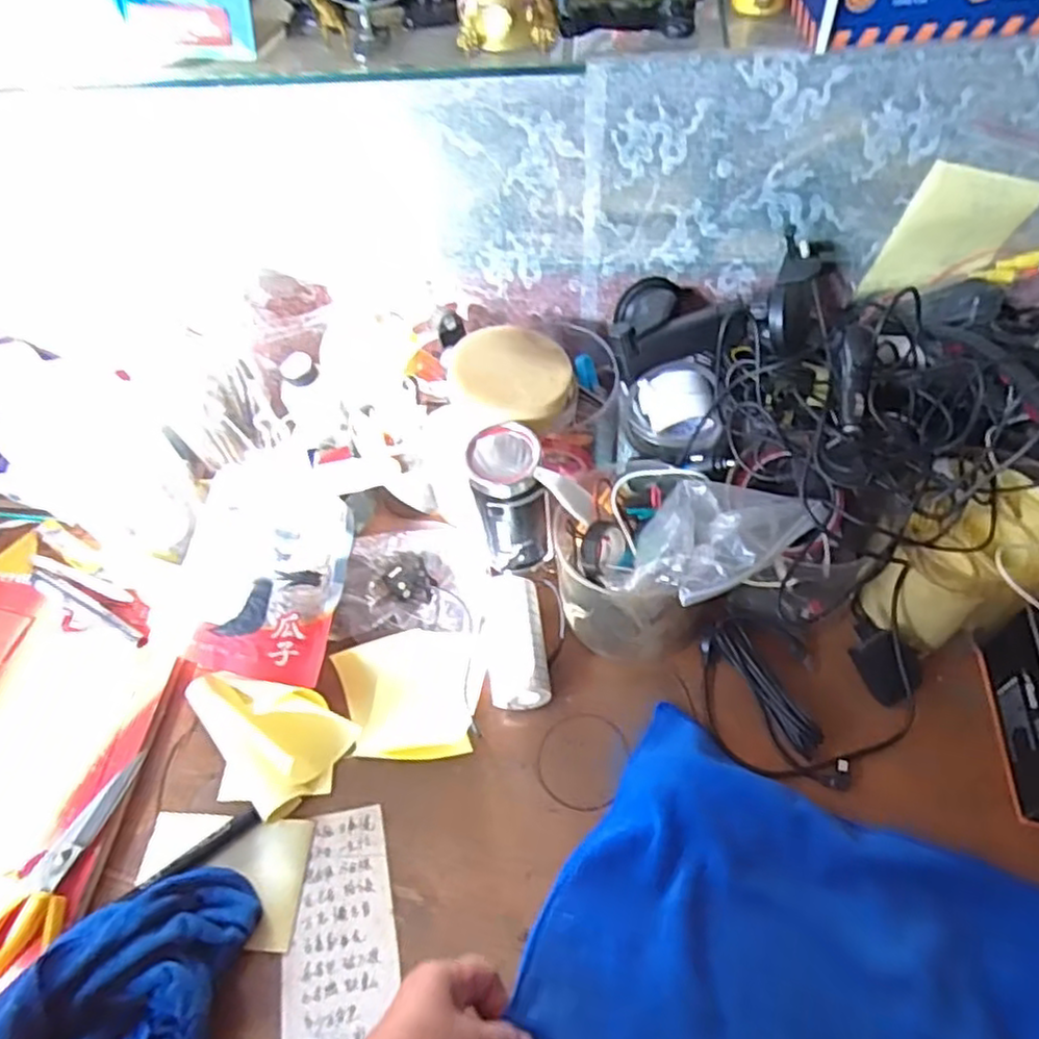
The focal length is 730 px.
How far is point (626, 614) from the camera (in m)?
0.537
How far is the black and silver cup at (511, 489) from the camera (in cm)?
60.3
